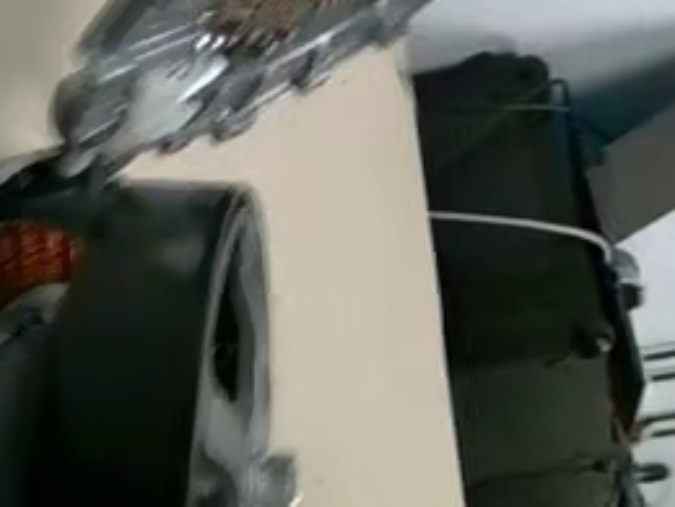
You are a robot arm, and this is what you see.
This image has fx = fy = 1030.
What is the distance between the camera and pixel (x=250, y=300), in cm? It's 12.6 cm away.
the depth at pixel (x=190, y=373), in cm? The camera is 9.3 cm from pixel (x=190, y=373).
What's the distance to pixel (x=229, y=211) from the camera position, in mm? I'd say 115 mm.
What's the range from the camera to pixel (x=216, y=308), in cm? It's about 10.2 cm away.
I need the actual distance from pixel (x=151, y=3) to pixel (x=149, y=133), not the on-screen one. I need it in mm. 37 mm
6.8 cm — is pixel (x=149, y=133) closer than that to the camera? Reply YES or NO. NO
